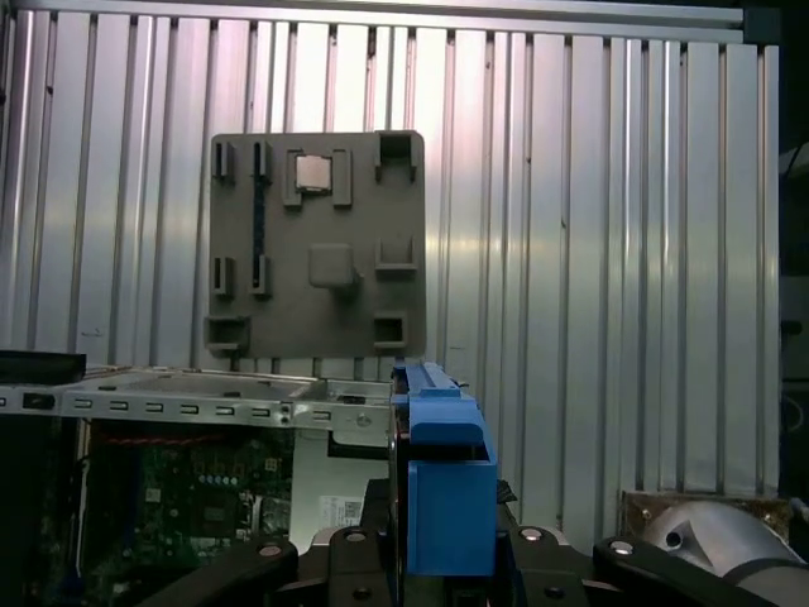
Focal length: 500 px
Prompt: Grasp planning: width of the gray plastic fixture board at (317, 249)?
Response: 20.6 centimeters or so.

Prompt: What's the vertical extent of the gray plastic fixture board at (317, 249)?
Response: I'd say 14.7 centimeters.

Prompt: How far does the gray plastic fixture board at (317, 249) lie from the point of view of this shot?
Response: Close to 34.5 centimeters.

